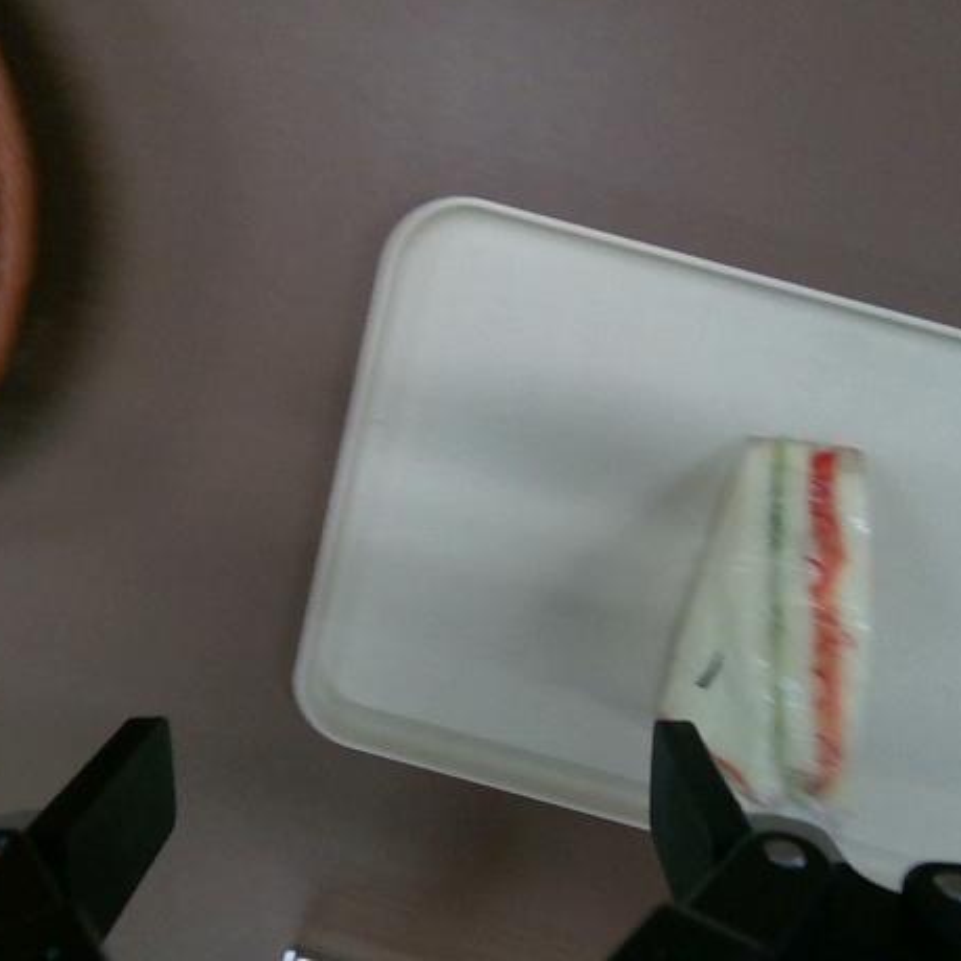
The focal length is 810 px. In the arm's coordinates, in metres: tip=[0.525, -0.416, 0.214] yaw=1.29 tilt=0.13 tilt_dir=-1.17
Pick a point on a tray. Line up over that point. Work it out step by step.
Tray: pixel (564, 380)
Going straight down, the gripper lands at: (497, 470)
Offset right in the image ≈ 0.030 m
Offset up in the image ≈ 0.041 m
Image right, in the arm's axes = (cos(yaw), sin(yaw)) = (cos(1.29), sin(1.29)) = (0.277, 0.961)
Image up, in the arm's axes = (-sin(yaw), cos(yaw)) = (-0.961, 0.277)
Move = offset right × image right + offset up × image up = 0.030 × (0.277, 0.961) + 0.041 × (-0.961, 0.277) = (-0.031, 0.040) m
Target = tip + move = (0.525, -0.416) + (-0.031, 0.040) = (0.494, -0.376) m
Distance to move = √((-0.031)² + 0.040²) = 0.051 m
Lined up before moving (within 0.02 m)? 0.051 ≥ 0.02, so no
